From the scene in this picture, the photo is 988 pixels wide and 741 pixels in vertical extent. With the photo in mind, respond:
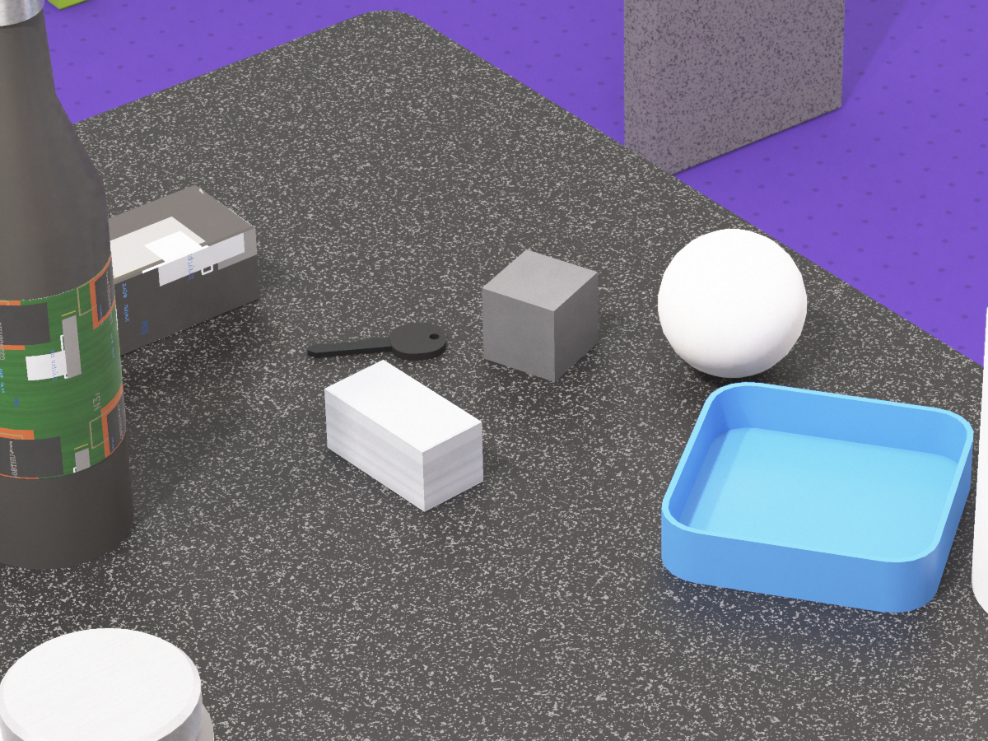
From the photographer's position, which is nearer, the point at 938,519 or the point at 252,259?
the point at 938,519

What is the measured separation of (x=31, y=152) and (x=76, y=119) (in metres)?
1.58

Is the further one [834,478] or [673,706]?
[834,478]

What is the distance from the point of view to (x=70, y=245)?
1.35 m

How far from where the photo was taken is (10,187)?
134.1cm

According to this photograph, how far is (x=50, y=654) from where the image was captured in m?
1.19

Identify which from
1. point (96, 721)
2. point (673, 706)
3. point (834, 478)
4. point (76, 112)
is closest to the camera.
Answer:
point (96, 721)

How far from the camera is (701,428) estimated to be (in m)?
1.45

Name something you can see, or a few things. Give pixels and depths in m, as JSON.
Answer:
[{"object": "cube", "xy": [540, 315], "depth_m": 1.503}, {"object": "key", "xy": [398, 343], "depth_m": 1.535}]

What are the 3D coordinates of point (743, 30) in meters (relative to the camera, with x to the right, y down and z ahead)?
(0.177, -0.241, 2.794)

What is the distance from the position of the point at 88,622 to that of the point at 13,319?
0.374 ft

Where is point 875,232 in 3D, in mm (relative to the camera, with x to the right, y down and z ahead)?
(266, -96, 2753)

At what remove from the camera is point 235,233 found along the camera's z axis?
1.55m

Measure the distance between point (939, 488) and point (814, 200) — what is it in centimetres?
135.4

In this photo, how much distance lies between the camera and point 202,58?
9.776ft

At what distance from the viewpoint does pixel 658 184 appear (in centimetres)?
163.7

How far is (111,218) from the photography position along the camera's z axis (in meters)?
1.56

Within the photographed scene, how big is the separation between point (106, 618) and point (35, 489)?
5.3 cm
